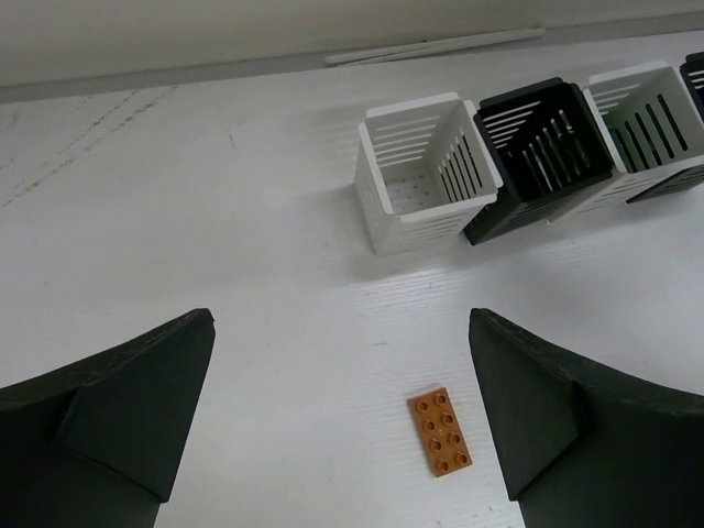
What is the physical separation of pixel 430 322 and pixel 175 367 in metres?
0.280

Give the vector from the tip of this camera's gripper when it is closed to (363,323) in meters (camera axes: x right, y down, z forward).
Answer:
(0.013, 0.030, 0.221)

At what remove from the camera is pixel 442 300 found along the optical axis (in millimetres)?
379

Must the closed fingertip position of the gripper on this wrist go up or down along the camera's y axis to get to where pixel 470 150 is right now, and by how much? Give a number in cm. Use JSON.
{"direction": "up", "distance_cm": 10.4}

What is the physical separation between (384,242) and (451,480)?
0.656 feet

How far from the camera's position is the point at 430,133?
34.6 centimetres

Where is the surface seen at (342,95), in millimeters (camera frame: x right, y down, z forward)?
(-12, -171, 419)

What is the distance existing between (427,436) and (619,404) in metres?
0.303

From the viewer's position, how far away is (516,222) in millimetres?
353

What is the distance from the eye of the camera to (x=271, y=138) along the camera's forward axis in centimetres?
40.4

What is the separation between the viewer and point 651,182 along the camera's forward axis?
330 mm

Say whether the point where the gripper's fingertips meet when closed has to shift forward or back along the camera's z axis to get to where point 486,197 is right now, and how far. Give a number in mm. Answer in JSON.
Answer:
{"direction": "forward", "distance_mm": 137}

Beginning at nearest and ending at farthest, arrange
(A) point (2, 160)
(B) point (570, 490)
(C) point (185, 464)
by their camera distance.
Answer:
(B) point (570, 490)
(C) point (185, 464)
(A) point (2, 160)

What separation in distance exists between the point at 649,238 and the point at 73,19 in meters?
0.552

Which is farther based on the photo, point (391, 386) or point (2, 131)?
point (2, 131)

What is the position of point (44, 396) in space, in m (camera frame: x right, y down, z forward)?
(-0.055, 0.022, 0.075)

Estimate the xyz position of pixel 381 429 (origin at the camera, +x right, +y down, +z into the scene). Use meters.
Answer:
(0.021, 0.131, 0.352)

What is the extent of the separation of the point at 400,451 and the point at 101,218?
0.326m

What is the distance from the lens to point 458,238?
39.3 cm

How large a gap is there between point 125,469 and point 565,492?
9.3 centimetres

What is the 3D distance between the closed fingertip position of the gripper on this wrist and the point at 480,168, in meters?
0.204

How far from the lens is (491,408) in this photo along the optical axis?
128mm

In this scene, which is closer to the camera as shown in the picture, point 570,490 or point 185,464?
point 570,490

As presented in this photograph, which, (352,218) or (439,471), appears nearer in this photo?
(439,471)

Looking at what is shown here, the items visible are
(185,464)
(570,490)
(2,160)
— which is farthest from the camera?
(2,160)

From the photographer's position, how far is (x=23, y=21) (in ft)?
1.169

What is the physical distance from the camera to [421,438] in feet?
1.143
